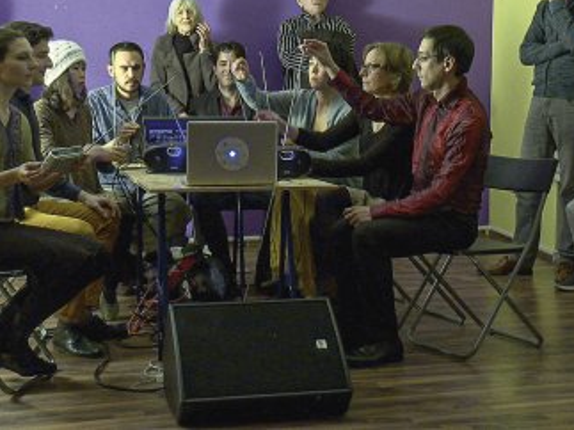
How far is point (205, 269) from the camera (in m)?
4.14
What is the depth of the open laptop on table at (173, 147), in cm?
405.1
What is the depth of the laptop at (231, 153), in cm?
348.0
